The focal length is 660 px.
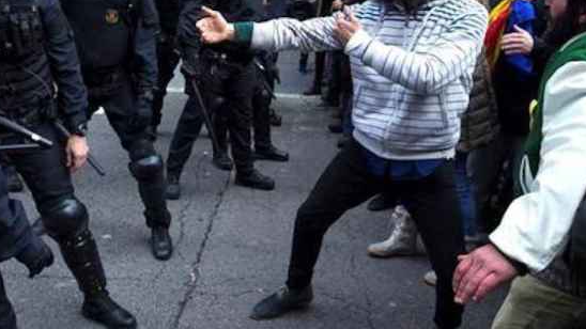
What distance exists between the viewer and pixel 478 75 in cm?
351

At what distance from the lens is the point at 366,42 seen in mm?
2457

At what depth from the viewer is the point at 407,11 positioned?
2690 millimetres

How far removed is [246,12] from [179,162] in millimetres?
1268

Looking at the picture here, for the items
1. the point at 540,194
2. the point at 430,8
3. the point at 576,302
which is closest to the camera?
the point at 540,194

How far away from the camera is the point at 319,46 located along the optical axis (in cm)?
297

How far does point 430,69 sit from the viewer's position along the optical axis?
2463mm

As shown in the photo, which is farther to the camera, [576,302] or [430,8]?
[430,8]

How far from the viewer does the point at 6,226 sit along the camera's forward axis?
1841mm

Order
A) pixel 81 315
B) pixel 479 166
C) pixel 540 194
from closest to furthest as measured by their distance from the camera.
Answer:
pixel 540 194 → pixel 81 315 → pixel 479 166

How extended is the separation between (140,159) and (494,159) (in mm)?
2027

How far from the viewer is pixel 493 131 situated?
11.9ft

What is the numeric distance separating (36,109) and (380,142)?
5.32 feet

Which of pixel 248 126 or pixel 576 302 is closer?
pixel 576 302

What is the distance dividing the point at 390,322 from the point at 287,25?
157 cm

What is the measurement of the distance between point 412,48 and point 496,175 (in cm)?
153

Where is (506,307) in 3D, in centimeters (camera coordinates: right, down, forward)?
(65, 43, 210)

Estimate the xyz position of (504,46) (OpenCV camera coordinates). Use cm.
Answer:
(105, -59, 338)

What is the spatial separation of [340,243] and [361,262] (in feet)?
0.91

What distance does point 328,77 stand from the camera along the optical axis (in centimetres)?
754

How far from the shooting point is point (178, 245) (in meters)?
4.13

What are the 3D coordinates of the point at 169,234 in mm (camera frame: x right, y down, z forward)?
(-780, 440, 4162)

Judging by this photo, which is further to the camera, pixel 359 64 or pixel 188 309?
pixel 188 309
